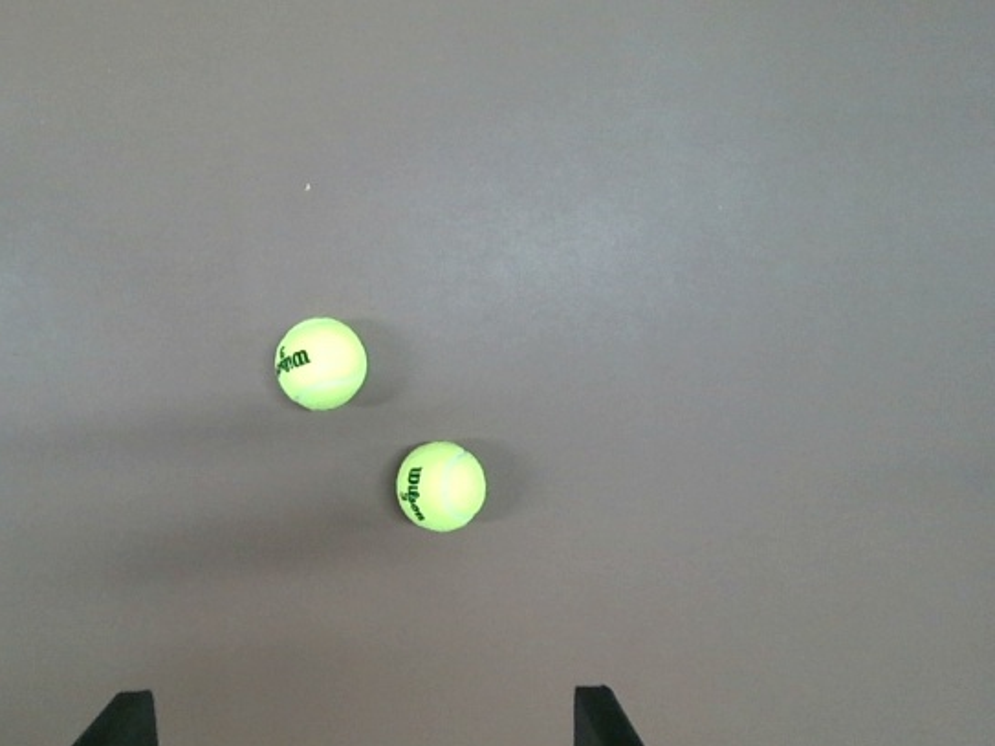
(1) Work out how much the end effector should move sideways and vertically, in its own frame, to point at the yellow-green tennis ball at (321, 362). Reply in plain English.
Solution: To line the gripper up with the yellow-green tennis ball at (321, 362) in its own frame, it should move 50 mm left and 77 mm up.
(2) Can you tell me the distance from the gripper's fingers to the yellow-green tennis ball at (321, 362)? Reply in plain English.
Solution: The yellow-green tennis ball at (321, 362) is located 362 mm from the end effector's fingertips.
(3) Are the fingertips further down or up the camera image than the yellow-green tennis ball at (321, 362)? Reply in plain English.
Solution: The fingertips are further down in the camera image.
